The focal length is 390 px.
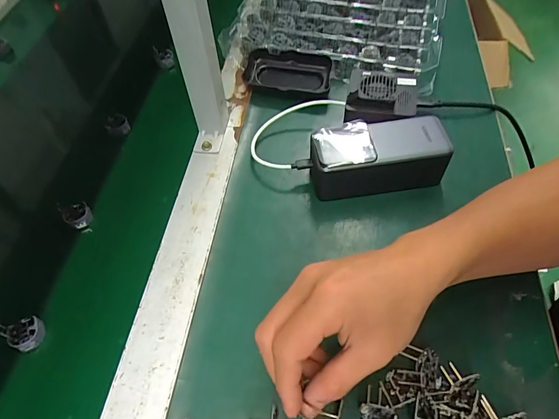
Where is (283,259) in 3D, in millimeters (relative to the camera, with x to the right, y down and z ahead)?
(4, 47, 367)

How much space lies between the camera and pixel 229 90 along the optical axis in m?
0.499

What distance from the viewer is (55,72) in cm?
82.2

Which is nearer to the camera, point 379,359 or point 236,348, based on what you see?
point 379,359

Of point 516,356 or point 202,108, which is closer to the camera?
point 516,356

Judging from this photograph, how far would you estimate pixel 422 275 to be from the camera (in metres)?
0.242

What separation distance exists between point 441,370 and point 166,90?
44.1 cm

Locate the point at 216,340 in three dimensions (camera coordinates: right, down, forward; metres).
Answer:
(-0.052, 0.109, 0.323)

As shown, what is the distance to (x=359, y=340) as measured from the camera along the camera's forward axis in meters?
0.228

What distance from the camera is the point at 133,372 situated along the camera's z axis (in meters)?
0.312

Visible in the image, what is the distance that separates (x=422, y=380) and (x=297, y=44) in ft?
1.331

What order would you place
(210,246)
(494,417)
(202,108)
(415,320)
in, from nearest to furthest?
(415,320) < (494,417) < (210,246) < (202,108)

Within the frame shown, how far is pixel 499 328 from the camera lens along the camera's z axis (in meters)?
0.319

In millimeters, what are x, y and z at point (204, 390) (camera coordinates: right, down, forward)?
(-59, 141, 303)

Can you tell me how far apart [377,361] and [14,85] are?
3.177 feet

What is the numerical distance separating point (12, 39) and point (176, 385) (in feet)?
2.520

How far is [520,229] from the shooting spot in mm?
291

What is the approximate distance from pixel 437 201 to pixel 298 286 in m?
0.227

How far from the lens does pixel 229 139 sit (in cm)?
44.7

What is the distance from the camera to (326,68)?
471 mm

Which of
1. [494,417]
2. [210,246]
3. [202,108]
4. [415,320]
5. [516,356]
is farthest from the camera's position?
[202,108]

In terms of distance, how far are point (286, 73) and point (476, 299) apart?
0.332 meters

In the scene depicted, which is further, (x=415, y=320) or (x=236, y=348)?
(x=236, y=348)
